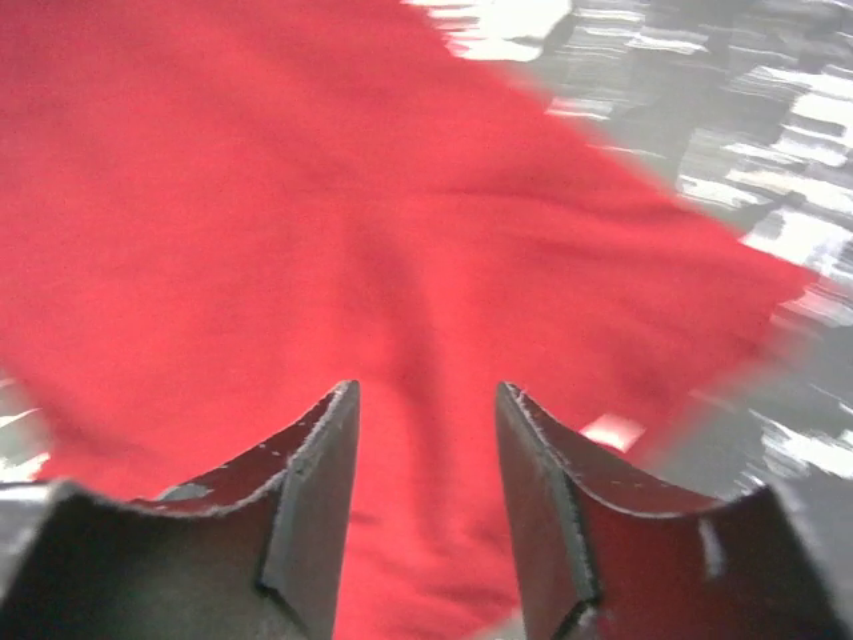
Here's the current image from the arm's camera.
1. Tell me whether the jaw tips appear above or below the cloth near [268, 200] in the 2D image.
below
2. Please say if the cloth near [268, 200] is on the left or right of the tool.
left
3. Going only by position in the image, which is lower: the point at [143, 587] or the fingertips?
the point at [143, 587]
